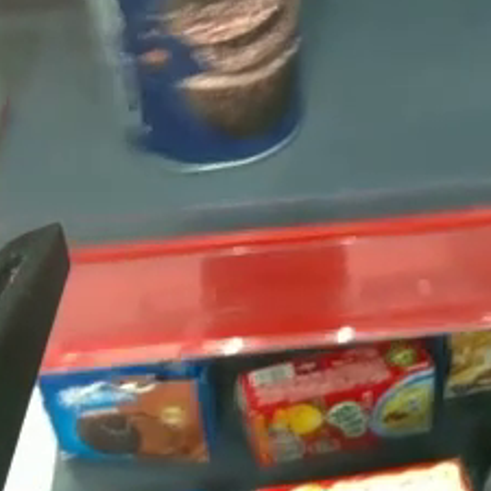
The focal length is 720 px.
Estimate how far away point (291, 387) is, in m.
0.518
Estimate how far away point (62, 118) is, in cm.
24.7
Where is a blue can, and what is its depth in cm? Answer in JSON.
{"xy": [210, 5], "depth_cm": 18.9}
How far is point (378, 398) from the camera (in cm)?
53.1
